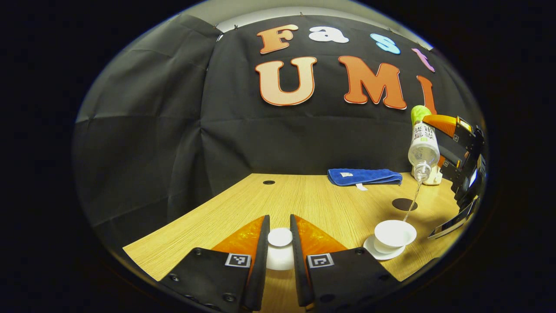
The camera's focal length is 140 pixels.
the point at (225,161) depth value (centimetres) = 71.5
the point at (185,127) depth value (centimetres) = 53.1
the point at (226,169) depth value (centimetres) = 72.7
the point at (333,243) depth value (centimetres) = 8.8
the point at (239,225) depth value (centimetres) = 27.9
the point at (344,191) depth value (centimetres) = 47.6
